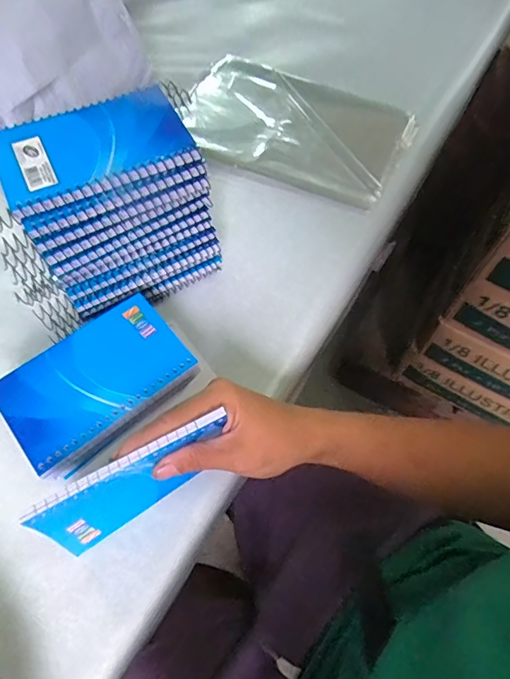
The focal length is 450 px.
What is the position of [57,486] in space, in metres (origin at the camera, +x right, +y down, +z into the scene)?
(-0.144, 0.108, 0.332)

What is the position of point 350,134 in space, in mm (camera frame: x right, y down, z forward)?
(105, -225, 497)

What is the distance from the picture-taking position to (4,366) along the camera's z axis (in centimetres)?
38.4

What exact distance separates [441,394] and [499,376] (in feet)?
0.611

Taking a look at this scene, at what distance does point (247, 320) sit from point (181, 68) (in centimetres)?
40.2

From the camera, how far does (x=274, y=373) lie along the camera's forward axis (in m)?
0.379

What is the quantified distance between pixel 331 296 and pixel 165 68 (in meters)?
0.405

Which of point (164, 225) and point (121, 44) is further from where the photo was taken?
point (121, 44)

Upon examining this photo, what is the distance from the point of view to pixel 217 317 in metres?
0.408

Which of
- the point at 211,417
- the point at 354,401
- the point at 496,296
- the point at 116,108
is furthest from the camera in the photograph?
the point at 354,401

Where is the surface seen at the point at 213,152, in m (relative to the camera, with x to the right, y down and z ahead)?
(-0.045, -0.205, 0.498)

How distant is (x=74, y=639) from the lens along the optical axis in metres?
0.291

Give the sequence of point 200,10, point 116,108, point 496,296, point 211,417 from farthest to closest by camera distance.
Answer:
point 496,296 → point 200,10 → point 116,108 → point 211,417

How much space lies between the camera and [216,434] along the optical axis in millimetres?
300

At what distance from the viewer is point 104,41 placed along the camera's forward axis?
0.457 m

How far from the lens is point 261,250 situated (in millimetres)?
445

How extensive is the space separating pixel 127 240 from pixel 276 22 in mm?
485

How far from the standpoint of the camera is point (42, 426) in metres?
0.311

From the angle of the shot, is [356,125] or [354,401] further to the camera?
[354,401]

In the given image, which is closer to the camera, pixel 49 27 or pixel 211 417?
pixel 211 417

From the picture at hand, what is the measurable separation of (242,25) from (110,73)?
27.2cm

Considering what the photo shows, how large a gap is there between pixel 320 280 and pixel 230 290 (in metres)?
0.085

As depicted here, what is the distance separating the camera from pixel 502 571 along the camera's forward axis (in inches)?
10.86
